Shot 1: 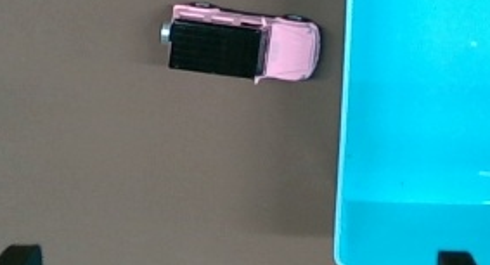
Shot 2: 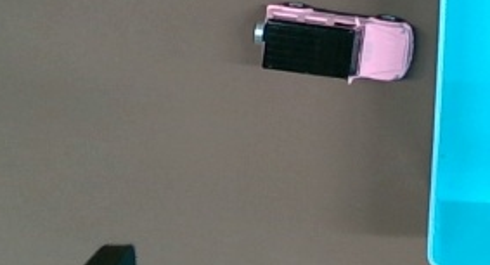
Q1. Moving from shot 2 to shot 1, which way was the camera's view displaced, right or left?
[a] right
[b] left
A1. [a]

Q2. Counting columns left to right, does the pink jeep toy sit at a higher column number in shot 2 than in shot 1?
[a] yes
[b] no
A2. [a]

